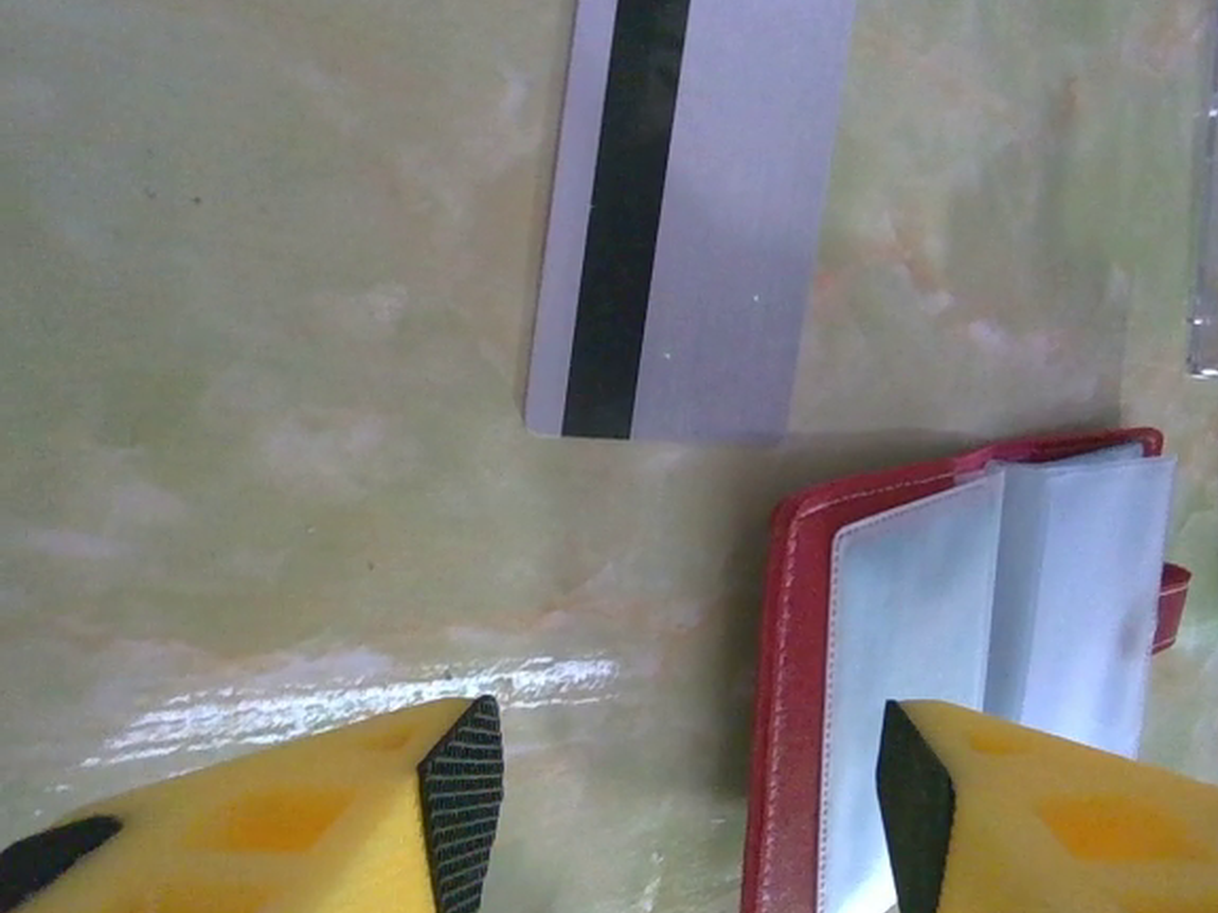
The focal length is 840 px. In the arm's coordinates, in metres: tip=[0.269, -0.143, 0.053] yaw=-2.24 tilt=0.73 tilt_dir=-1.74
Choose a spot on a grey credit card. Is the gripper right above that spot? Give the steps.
Grey credit card: at (712, 24)
Where the gripper would land: (520, 579)
Gap right in the image ~ 0.034 m
Gap up in the image ~ 0.086 m
Image right, in the arm's axes = (cos(yaw), sin(yaw)) = (cos(-2.24), sin(-2.24)) = (-0.620, -0.784)
Image up, in the arm's axes = (-sin(yaw), cos(yaw)) = (0.784, -0.620)
Move = gap right * image right + gap up * image up = 0.034 * (-0.620, -0.784) + 0.086 * (0.784, -0.620) = (0.046, -0.080) m
Target = tip + move = (0.269, -0.143) + (0.046, -0.080) = (0.315, -0.223) m
Distance to move = sqrt(0.046**2 + (-0.080)**2) = 0.092 m
Lined up (within 0.02 m)? 0.092 >= 0.02, so no
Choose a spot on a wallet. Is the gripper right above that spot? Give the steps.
Wallet: at (996, 581)
Where the gripper would land: (520, 579)
Gap right in the image ~ 0.115 m
Gap up in the image ~ -0.023 m
Image right, in the arm's axes = (cos(yaw), sin(yaw)) = (cos(-2.24), sin(-2.24)) = (-0.620, -0.784)
Image up, in the arm's axes = (-sin(yaw), cos(yaw)) = (0.784, -0.620)
Move = gap right * image right + gap up * image up = 0.115 * (-0.620, -0.784) + (-0.023) * (0.784, -0.620) = (-0.089, -0.076) m
Target = tip + move = (0.269, -0.143) + (-0.089, -0.076) = (0.180, -0.219) m
Distance to move = sqrt((-0.089)**2 + (-0.076)**2) = 0.117 m
Lined up (within 0.02 m)? 0.117 >= 0.02, so no
